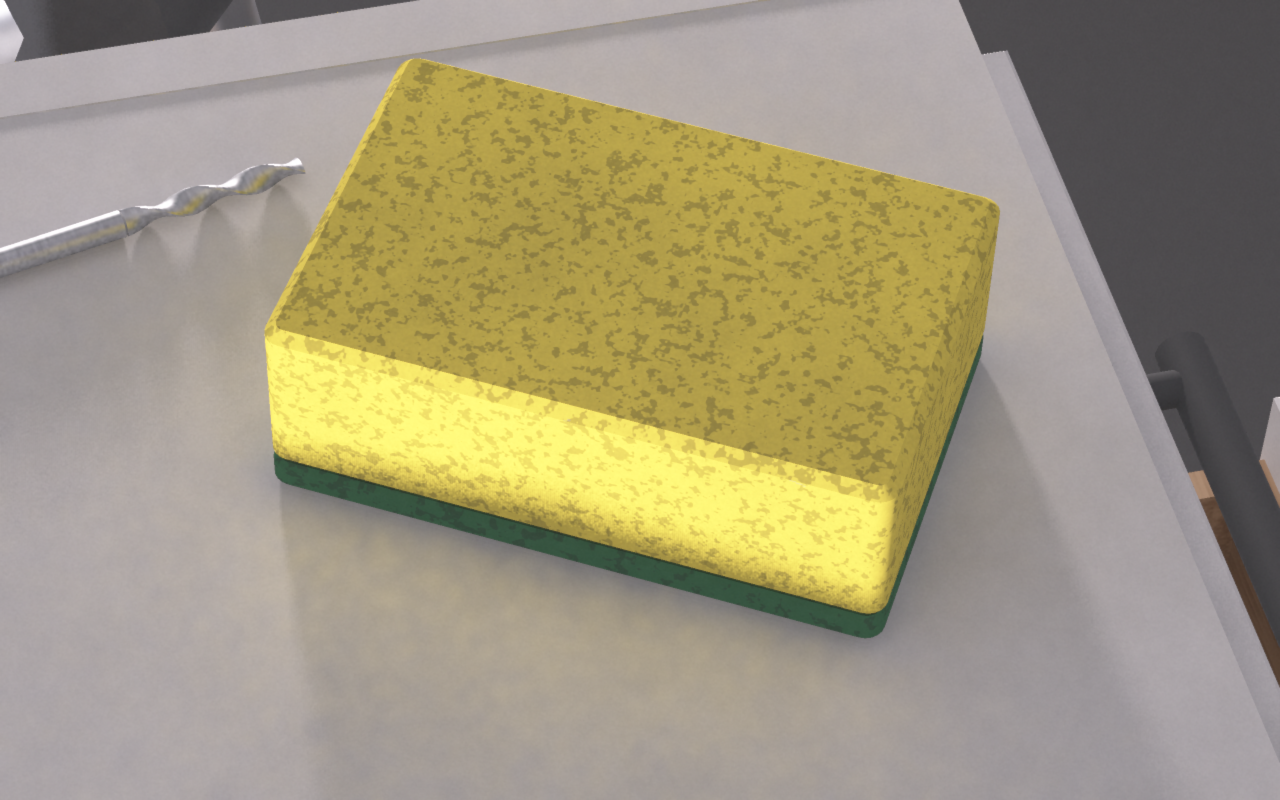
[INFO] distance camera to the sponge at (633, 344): 26.6 inches
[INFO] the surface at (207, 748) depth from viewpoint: 26.4 inches
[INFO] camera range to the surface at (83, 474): 27.8 inches
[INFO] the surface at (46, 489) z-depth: 27.8 inches
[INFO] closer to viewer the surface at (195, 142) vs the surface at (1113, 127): The surface at (195, 142)
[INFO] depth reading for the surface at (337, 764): 26.3 inches
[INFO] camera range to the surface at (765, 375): 26.5 inches
